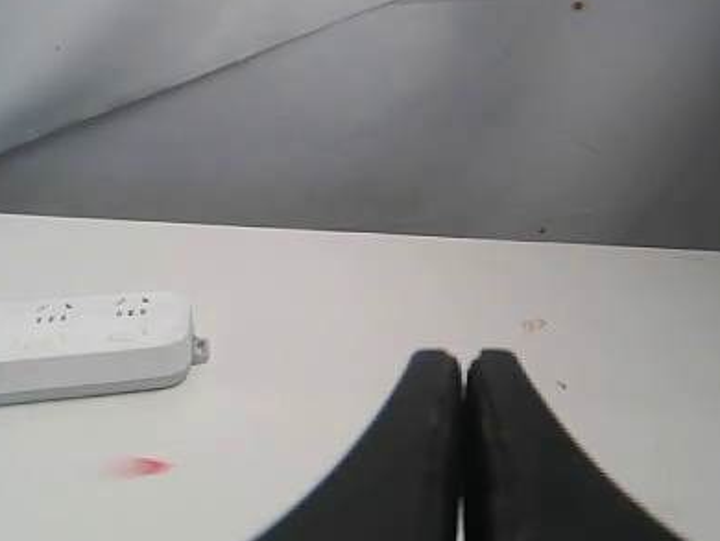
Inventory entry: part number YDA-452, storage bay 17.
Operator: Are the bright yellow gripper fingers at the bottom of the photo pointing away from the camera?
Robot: The gripper fingers point away from the camera, but they are black rather than bright yellow.
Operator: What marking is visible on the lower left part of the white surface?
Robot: There is a red smear on the surface there.
Operator: How far is the spot at (547, 294) from where the picture was taken?
Robot: 0.641 meters
Operator: Relative to the camera, is the spot at (117, 501) farther off than the spot at (663, 180)? Write 1 for yes and 0 for no.
Robot: 0
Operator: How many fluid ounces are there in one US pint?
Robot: 16 US fluid ounces
Operator: I need to know which is nearer the camera, the spot at (672, 359) or the spot at (497, 161).
Robot: the spot at (672, 359)
Operator: Is the gap between the camera and the power strip @ (17, 351) smaller than 0.93 meters? Write 1 for yes and 0 for no.
Robot: 1
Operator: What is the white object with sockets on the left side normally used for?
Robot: It is normally used to supply electricity to several plugged-in devices.
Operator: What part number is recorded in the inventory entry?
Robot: YDA-452
